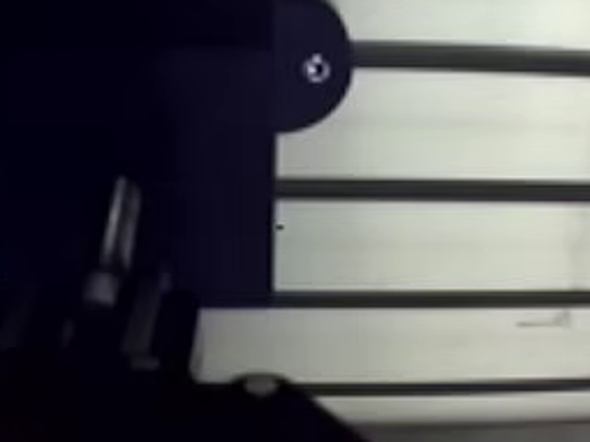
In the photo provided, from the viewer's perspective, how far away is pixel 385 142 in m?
0.282

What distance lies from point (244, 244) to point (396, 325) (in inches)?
5.24

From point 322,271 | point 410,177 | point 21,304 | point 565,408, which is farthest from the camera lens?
point 565,408

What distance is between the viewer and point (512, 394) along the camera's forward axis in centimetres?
36.2

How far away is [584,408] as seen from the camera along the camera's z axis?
37.1 cm

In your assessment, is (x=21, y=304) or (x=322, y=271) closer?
(x=21, y=304)

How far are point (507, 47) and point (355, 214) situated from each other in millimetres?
77

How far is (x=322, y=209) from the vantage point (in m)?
0.298

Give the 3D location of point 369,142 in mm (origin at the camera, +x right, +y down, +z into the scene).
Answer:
(24, -25, 282)

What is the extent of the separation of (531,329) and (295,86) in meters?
0.147

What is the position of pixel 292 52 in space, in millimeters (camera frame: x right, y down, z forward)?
(-1, -48, 249)

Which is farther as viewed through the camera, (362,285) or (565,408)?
(565,408)

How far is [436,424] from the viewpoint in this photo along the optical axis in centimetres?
37.3

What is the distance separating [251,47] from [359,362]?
187mm

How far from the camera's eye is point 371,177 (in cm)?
29.4

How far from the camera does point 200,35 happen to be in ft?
0.620

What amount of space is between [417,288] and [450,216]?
3.4 cm

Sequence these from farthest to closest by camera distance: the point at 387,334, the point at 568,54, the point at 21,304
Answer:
the point at 387,334 > the point at 568,54 > the point at 21,304

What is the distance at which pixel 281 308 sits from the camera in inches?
12.90

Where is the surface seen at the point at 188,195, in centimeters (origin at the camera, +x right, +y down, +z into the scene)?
(-2.5, -0.6, 20.7)

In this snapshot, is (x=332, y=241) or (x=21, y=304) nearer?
(x=21, y=304)

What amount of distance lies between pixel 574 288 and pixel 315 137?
0.393 feet

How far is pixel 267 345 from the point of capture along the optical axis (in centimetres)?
33.9
